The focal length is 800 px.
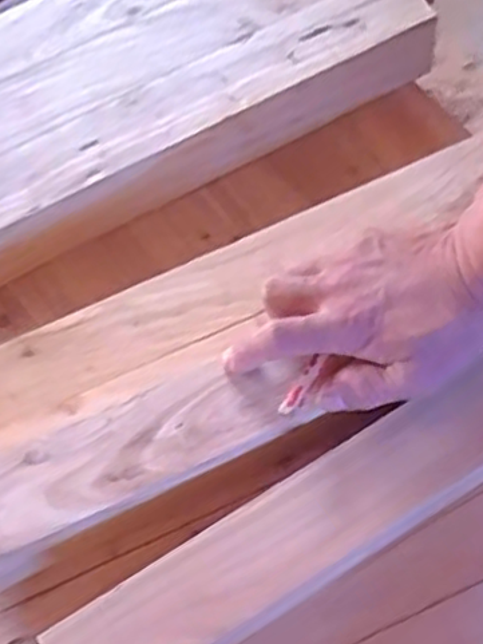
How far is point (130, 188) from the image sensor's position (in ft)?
2.21

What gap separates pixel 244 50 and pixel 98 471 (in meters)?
0.36

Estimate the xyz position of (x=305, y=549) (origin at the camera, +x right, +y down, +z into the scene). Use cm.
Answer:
(3.6, 13.0, 44.1)

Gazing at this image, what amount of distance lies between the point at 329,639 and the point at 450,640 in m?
0.08

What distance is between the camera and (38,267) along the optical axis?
693 mm

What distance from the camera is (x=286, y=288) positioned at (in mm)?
488

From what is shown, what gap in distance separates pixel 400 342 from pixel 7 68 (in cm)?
41.8

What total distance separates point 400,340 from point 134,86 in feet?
1.12

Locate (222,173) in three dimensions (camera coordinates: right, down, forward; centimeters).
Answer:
(-1.1, -11.5, 70.6)

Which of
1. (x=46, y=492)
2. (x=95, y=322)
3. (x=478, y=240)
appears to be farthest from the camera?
(x=95, y=322)

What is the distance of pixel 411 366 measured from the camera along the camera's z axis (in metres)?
0.44

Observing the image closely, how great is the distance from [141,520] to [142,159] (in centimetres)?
28.0

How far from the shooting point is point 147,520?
20.82 inches

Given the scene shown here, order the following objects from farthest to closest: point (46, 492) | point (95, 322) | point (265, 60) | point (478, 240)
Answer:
point (265, 60) → point (95, 322) → point (46, 492) → point (478, 240)

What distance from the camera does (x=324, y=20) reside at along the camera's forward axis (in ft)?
2.24

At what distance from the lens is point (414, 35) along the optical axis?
2.219 ft

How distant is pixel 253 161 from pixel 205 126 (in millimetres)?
63

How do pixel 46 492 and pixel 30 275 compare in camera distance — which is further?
pixel 30 275

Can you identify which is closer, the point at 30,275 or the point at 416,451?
the point at 416,451

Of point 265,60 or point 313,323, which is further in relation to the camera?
point 265,60

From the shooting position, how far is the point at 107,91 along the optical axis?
68.3 centimetres

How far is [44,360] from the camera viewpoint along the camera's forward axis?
0.59m

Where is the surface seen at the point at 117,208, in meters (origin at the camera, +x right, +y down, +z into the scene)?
(-0.094, -0.082, 0.681)
